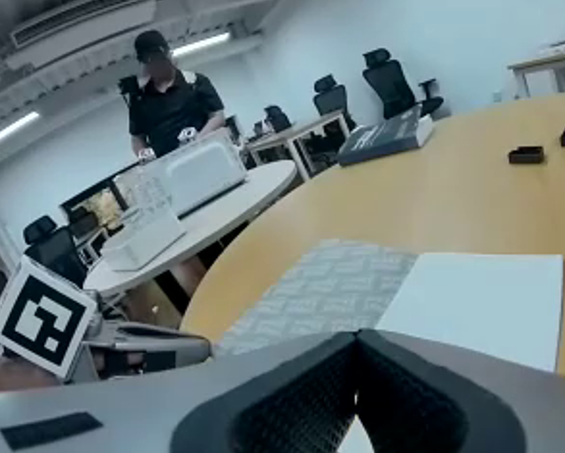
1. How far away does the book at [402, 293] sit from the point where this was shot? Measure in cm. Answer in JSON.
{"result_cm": 27.5}
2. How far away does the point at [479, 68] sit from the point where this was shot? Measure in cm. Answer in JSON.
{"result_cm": 205.6}
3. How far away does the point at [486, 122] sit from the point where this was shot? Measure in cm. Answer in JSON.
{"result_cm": 57.5}
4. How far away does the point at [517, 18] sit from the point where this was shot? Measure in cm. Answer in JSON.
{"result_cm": 149.1}
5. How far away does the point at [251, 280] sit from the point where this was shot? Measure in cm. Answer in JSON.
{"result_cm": 47.8}
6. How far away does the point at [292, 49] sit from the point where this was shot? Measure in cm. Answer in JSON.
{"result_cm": 414.1}
